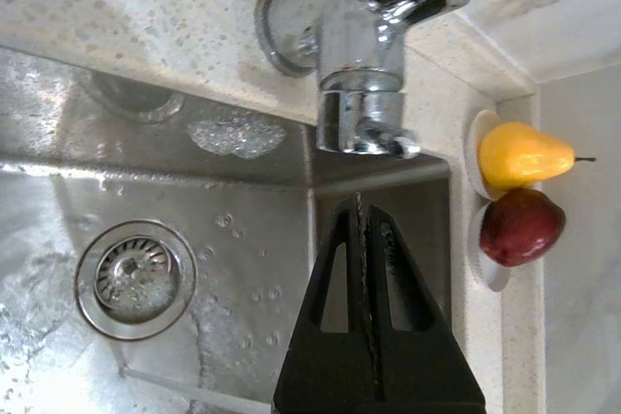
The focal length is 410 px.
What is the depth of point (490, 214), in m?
0.456
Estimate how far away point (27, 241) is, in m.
0.345
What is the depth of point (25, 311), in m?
0.345
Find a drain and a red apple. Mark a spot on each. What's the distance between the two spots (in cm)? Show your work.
Drain: pixel (135, 280), depth ~ 41.4 cm
Red apple: pixel (521, 226), depth ~ 43.4 cm
Offset in the image plane ~ 40.8 cm
Depth offset = 43.4 - 41.4 = 2.0 cm
Total distance = sqrt(offset in the image plane**2 + depth offset**2) = sqrt(40.8**2 + 2.0**2) = 40.8 cm
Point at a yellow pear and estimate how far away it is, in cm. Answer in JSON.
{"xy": [521, 156], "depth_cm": 45.1}
